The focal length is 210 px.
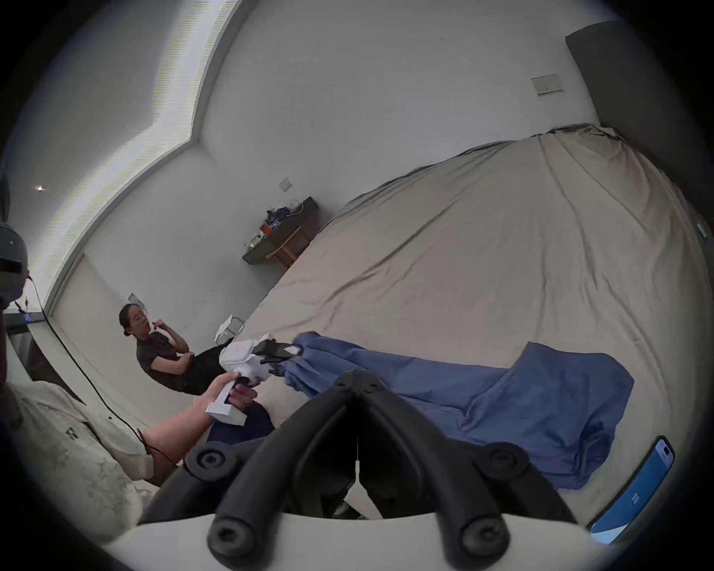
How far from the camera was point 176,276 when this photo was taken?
5.700 ft

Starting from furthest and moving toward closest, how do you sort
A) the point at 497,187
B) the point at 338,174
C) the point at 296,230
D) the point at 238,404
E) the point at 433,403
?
the point at 296,230
the point at 338,174
the point at 497,187
the point at 238,404
the point at 433,403

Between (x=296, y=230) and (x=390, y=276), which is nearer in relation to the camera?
(x=390, y=276)

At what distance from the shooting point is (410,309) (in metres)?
0.461

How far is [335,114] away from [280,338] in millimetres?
1409

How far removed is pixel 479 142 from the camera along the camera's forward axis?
2.900ft

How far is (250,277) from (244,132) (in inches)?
62.86

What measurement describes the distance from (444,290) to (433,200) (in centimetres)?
49.8

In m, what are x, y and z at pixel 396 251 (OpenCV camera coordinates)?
(0.128, -0.112, 0.667)

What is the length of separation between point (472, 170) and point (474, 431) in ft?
3.200

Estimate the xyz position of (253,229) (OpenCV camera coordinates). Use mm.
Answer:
(-1247, -681, 2292)

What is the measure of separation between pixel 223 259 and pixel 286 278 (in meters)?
1.414

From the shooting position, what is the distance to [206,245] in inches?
77.38

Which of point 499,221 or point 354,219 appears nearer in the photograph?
point 499,221

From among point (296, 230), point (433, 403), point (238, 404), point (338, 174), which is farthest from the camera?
point (296, 230)

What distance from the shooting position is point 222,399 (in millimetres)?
346

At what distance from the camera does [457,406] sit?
0.799ft

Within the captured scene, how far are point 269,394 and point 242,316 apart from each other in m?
1.967

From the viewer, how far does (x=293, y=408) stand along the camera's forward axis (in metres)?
0.447

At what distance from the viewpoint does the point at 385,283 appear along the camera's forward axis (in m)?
0.589

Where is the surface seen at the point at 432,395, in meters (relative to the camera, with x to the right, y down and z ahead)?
(0.113, 0.163, 0.275)

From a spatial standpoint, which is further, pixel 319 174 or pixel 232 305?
pixel 232 305

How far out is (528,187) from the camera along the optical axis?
0.460 meters
